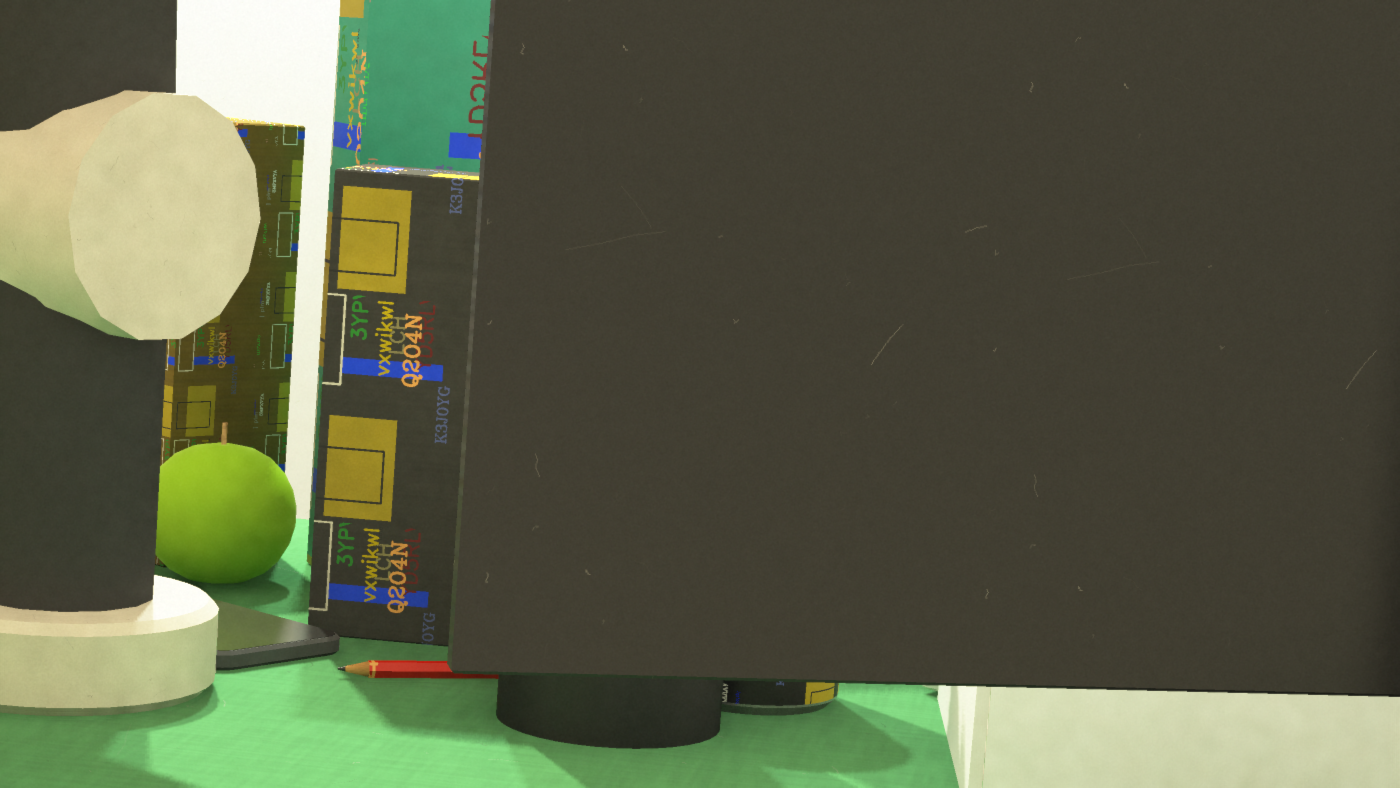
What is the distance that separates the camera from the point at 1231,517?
31.21 inches

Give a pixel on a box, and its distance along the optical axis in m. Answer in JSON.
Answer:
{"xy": [392, 402], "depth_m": 1.226}

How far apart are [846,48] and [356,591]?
0.549 m

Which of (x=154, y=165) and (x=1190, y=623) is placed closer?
(x=1190, y=623)

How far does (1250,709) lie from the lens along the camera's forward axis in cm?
101.1

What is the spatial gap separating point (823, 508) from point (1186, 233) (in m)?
0.125

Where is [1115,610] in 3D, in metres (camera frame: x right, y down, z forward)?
(0.114, 0.060, 0.789)

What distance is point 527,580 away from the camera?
0.751m

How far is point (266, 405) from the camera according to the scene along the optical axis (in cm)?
139.7

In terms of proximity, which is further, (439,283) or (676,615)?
(439,283)

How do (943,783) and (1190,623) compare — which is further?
(943,783)

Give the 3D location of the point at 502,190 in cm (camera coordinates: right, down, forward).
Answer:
(-5.1, -5.2, 73.6)

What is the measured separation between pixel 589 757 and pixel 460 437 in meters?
0.210

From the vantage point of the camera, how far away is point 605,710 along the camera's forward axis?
3.534 feet

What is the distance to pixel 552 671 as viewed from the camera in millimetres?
756

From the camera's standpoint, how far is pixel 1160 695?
101.2 cm

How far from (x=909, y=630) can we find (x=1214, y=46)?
0.585ft

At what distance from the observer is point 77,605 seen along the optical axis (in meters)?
1.083
